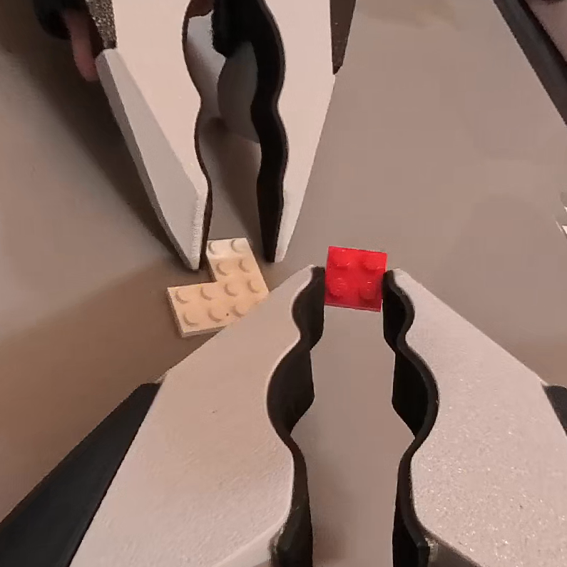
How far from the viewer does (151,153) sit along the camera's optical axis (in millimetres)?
173

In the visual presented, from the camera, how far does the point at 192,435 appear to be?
0.284 feet

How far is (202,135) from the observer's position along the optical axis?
23.0 cm

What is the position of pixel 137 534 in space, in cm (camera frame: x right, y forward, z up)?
(-1.8, 7.2, -3.2)

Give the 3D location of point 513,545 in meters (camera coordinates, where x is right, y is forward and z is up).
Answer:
(0.028, 0.064, -0.032)

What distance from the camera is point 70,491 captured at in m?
0.079

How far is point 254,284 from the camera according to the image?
0.629 feet

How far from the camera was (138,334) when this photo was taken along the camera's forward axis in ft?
0.563

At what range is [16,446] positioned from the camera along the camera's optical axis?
14.4cm

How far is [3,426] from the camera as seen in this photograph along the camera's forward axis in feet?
0.478

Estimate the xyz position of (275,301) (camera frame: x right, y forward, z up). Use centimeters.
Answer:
(-0.1, 11.9, -0.4)

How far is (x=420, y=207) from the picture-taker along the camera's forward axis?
252 millimetres
